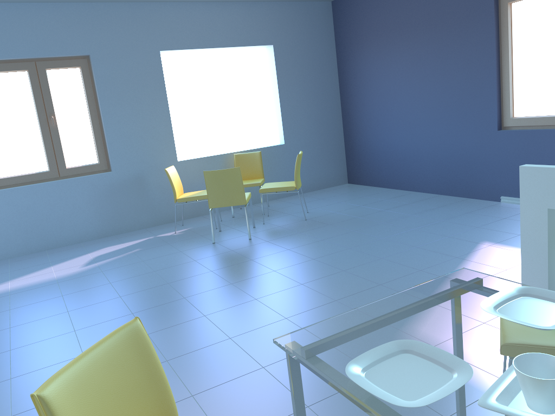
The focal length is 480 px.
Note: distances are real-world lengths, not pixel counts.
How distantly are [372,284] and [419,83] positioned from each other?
316 centimetres

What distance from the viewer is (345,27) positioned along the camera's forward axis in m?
6.33

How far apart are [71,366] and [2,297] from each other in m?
3.24

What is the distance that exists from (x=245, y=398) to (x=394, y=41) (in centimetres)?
477

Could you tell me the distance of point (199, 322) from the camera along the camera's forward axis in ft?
9.37

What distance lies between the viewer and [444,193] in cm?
543

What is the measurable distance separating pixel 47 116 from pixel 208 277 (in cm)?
278

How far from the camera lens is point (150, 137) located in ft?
18.1

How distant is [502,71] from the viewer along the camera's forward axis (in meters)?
4.57

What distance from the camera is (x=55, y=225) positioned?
5.14m

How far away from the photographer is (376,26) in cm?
583

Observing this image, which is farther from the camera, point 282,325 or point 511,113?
point 511,113

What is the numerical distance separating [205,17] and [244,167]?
1821 millimetres

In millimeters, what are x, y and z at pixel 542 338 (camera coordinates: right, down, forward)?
(609, 301, 1104)

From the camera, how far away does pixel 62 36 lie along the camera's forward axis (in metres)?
4.96

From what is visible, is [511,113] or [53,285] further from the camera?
[511,113]

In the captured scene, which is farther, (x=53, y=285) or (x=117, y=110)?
(x=117, y=110)

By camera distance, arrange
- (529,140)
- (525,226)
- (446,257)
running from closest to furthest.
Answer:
(525,226)
(446,257)
(529,140)

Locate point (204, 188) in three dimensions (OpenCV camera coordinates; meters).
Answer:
(-0.90, -0.24, 5.91)

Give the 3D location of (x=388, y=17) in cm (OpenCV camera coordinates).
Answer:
(130, -224, 562)

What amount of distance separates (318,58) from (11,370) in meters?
5.26

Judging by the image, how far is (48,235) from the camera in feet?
16.8

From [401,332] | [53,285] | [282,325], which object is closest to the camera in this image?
[401,332]
